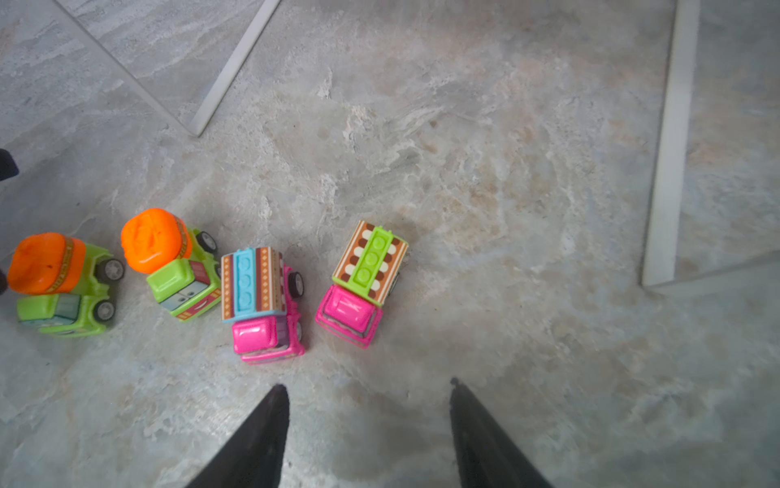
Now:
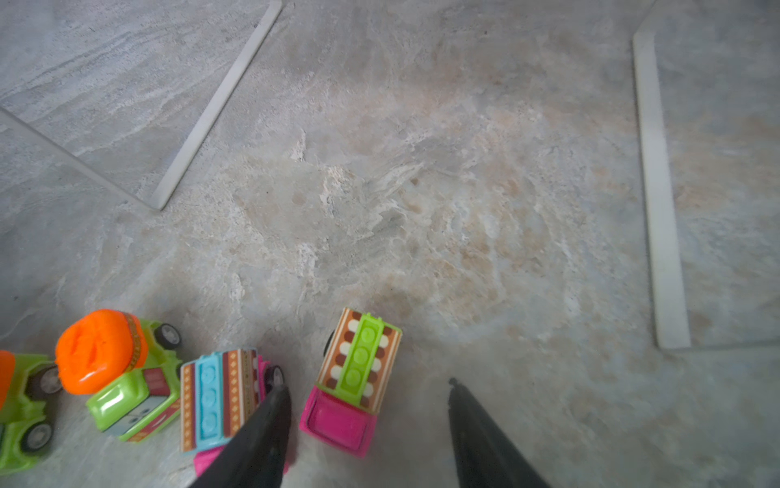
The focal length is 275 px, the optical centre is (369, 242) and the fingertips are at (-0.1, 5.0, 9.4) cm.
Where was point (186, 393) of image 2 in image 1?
[226, 277]
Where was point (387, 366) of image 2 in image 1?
[393, 269]
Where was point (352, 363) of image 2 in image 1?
[363, 264]
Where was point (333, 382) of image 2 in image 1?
[346, 276]
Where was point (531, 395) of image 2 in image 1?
[517, 316]
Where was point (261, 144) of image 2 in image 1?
[290, 80]
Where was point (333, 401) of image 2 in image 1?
[345, 292]
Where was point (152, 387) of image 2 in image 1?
[197, 275]
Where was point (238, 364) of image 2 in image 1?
[268, 258]
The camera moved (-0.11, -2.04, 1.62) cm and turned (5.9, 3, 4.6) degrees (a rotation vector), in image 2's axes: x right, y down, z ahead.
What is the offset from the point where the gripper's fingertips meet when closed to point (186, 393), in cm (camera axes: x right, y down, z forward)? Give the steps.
Match in image 1: (226, 277)
Lens distortion: small
With the camera's turn undone = (226, 277) rotated by (-5.9, -3, -4.6) degrees = (209, 320)
Parallax in y = 320 - 393 = -73 px
Pixels from centre = 320 - 242 = 78 px
Depth = (focal length * move down - pixels from centre * move ahead) / parallax = (275 * (-2.04) - 78 * 1.62) / (-73) = (-561 - 126.36) / (-73) = -687.36 / (-73) = 9.4 cm
Right of the camera: about -6.2 cm
Down from the camera: about 4.8 cm
From the fingertips = (right, down, depth) - fingertips = (-6.2, 4.8, 9.4) - (-0.1, 5.0, 9.4) = (-6.1, -0.2, 0.0) cm
Between the fingers? no
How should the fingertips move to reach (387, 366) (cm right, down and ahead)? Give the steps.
Match in image 1: (393, 269)
Lens distortion: small, but non-square pixels can throw off triangulation
Estimated depth: about 10.1 cm
Right of the camera: about 0.7 cm
Down from the camera: about 4.3 cm
From the fingertips = (right, down, depth) - fingertips = (0.7, 4.3, 10.1) - (-0.1, 5.0, 9.4) = (0.8, -0.7, 0.7) cm
Between the fingers? maybe
